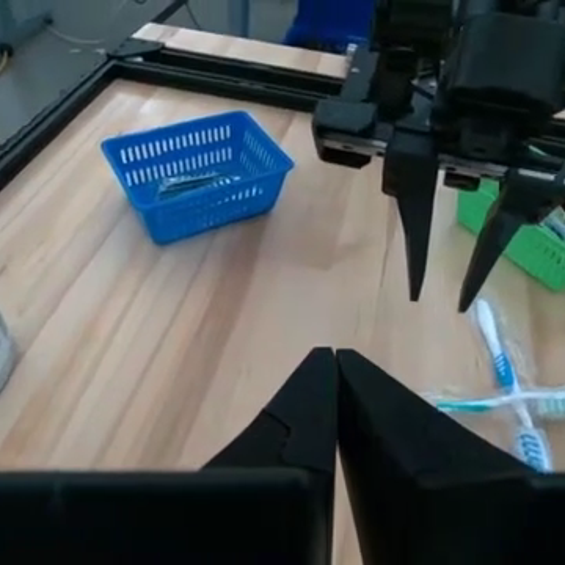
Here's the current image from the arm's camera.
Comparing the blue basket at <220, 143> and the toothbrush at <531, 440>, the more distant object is the blue basket.
